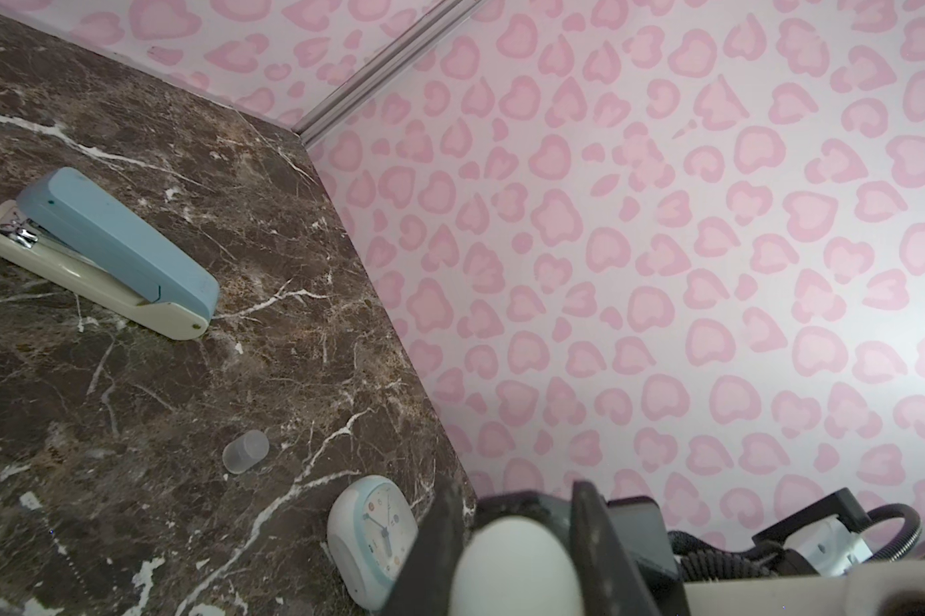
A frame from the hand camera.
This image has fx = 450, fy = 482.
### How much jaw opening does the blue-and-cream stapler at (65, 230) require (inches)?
The breadth of the blue-and-cream stapler at (65, 230) is about 3 in.

